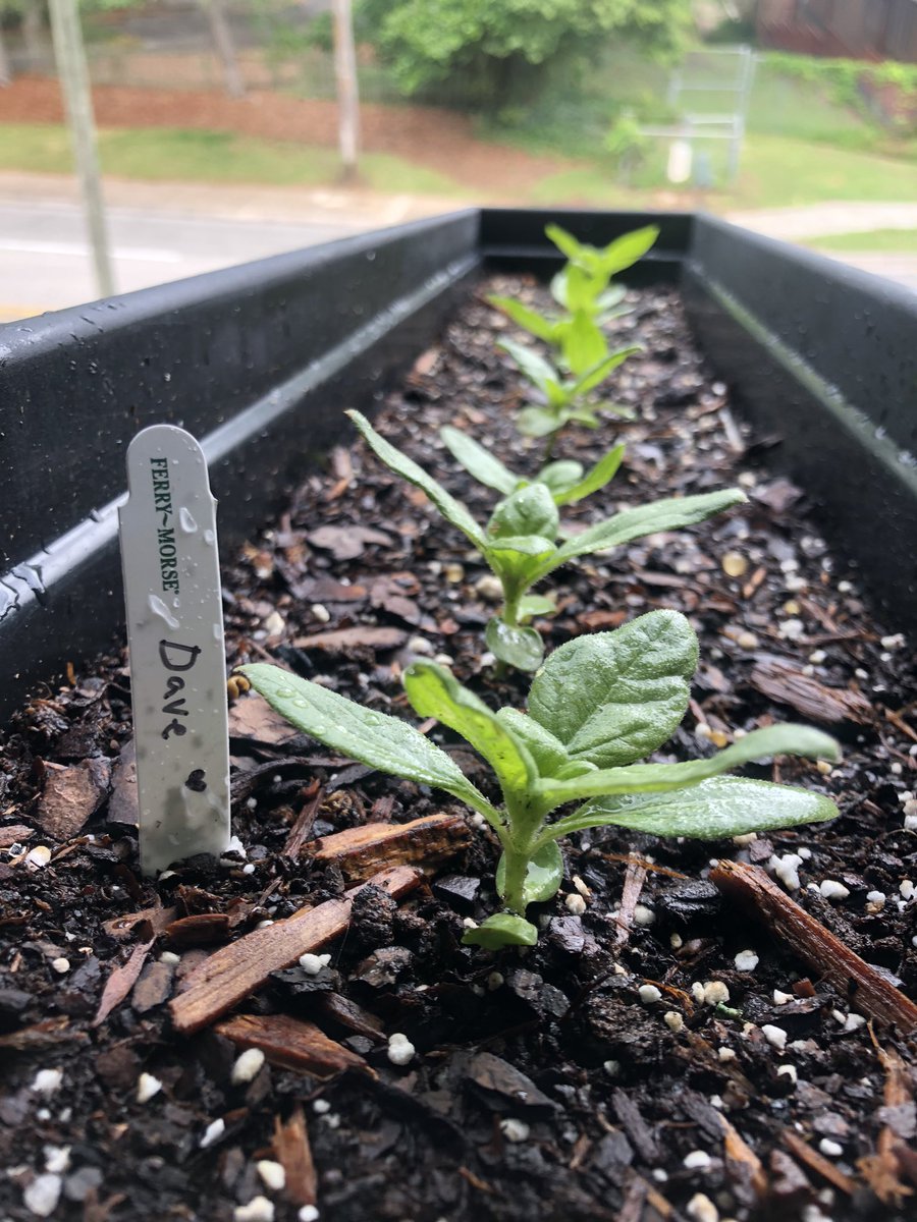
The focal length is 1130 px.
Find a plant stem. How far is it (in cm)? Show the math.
Pixel: (515, 879)
Edges: (513, 844), (520, 915)
Size in the image = sqrt((520 - 513)^2 + (915 - 844)^2) = 71 px
Real size: about 1.2 cm
Distance from the camera = focal length * real size / size in the image = 1130 * 1.2 / 71 = 19.1 cm
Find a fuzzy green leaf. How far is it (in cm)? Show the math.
Pixel: (693, 769)
Edges: (542, 798), (830, 737)
Size in the image = sqrt((830 - 542)^2 + (798 - 737)^2) = 294 px
Real size: about 3.9 cm
Distance from the camera = focal length * real size / size in the image = 1130 * 3.9 / 294 = 15.0 cm
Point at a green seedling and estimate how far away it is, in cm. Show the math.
Pixel: (569, 753)
Edges: (256, 689), (838, 758)
Size in the image = sqrt((838 - 256)^2 + (758 - 689)^2) = 586 px
Real size: about 9.8 cm
Distance from the camera = focal length * real size / size in the image = 1130 * 9.8 / 586 = 18.9 cm
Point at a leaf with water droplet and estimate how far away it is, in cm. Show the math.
Pixel: (362, 733)
Edges: (239, 667), (494, 812)
Size in the image = sqrt((494 - 239)^2 + (812 - 667)^2) = 293 px
Real size: about 4.8 cm
Distance from the camera = focal length * real size / size in the image = 1130 * 4.8 / 293 = 18.5 cm
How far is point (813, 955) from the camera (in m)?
0.197
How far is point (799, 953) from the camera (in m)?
0.199
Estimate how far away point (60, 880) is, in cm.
19.5
